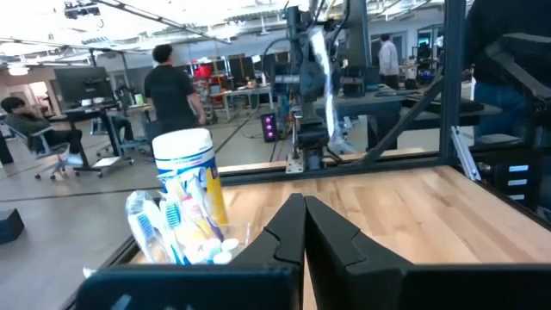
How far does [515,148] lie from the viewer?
0.722 m

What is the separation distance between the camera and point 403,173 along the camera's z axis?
723 mm

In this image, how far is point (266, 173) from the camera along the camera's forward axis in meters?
0.827

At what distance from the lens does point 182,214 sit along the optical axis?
0.997 feet

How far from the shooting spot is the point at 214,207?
531mm

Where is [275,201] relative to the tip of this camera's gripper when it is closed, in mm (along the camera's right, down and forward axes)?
(-17, 85, 557)

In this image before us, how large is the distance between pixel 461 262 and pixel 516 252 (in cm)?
8.4

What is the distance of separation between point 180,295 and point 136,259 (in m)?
0.566

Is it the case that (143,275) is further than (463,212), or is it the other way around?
(463,212)

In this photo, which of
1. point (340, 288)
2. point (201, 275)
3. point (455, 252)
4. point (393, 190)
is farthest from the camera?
point (393, 190)

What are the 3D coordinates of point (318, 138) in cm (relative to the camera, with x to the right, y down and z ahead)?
(11.2, -5.3, 76.5)

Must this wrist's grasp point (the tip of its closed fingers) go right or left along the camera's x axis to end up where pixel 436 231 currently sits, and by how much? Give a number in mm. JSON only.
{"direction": "right", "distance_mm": 266}

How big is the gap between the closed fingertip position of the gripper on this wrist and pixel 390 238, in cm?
43.3

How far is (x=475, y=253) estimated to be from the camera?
417mm

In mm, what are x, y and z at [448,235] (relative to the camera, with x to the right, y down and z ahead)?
(289, 132, 467)

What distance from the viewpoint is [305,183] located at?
0.735 meters

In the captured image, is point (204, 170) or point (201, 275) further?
point (204, 170)

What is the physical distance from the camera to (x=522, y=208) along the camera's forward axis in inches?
20.10

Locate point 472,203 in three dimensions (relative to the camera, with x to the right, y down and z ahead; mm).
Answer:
(385, 91, 547)

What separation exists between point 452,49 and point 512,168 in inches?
14.12

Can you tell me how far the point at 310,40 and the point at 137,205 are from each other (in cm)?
42.8

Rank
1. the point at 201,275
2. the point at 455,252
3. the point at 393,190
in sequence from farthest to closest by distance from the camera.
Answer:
the point at 393,190, the point at 455,252, the point at 201,275

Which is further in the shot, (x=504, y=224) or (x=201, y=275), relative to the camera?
(x=504, y=224)

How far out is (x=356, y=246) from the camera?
6.5 cm

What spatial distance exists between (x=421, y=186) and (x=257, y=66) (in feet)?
14.401

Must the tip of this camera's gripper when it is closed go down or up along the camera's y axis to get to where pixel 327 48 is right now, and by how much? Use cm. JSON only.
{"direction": "up", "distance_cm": 23.3}

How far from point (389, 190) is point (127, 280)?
2.192 feet
